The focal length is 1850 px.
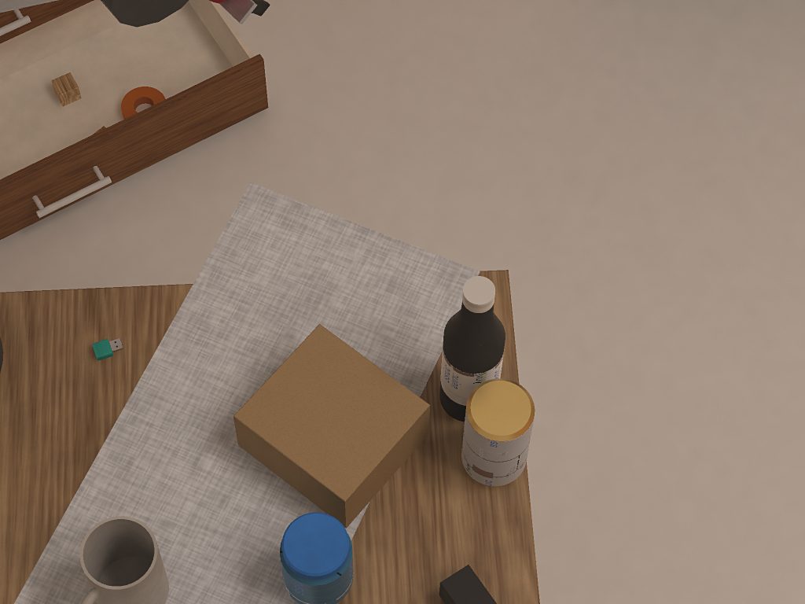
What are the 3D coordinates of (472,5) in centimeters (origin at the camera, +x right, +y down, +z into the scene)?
(11.6, -48.8, 305.1)

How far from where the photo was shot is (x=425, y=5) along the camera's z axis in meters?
3.049

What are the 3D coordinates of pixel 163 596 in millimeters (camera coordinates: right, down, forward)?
(-231, 284, 1790)

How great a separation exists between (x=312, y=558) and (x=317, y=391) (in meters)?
0.184

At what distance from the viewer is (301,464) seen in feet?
5.902

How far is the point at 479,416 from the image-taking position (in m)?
1.772

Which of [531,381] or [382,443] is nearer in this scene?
[382,443]

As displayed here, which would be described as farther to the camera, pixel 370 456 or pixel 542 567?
pixel 542 567

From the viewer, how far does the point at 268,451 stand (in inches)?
72.09

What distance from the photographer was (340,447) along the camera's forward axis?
71.17 inches

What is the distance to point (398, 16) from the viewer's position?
9.969 ft

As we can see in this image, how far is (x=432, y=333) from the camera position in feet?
6.394

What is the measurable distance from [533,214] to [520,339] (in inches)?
8.58

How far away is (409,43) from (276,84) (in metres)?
0.229

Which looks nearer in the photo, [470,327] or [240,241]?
[470,327]

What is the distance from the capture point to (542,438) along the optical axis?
2.691m

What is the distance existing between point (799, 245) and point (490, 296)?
1.256 m
